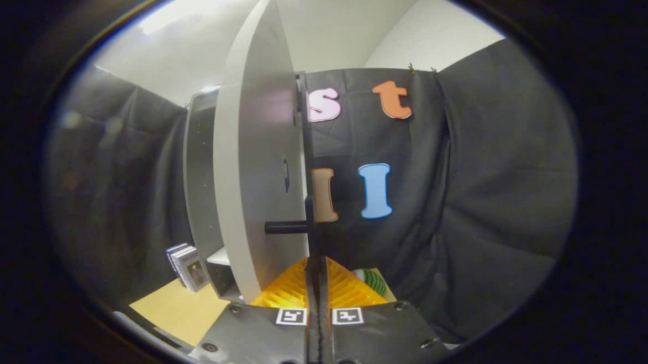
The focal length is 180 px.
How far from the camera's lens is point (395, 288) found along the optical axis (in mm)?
941

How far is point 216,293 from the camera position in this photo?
0.432m

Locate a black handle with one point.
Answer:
[286,228]

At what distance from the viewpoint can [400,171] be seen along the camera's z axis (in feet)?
2.883

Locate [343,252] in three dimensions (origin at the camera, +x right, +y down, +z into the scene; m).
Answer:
(0.115, 0.456, 0.950)

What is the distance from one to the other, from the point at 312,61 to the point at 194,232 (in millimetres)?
2303

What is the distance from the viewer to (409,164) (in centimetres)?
87.1

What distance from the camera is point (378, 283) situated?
634 millimetres

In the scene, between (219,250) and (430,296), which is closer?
(219,250)

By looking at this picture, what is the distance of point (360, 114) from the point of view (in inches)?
34.68

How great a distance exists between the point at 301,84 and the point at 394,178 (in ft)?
2.240

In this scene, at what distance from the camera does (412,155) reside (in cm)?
86.6

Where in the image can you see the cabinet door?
(257, 164)

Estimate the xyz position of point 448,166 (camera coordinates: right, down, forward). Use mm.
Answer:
(678, -101, 818)

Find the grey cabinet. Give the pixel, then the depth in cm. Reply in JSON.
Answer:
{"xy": [201, 186], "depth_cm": 48.2}

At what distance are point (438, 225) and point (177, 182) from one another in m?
1.581

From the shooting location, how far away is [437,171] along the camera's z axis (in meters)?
0.841

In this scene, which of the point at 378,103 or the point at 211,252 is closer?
the point at 211,252

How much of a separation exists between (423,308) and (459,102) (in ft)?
4.755

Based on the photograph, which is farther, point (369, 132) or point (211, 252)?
point (369, 132)

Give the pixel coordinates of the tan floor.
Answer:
[176,310]
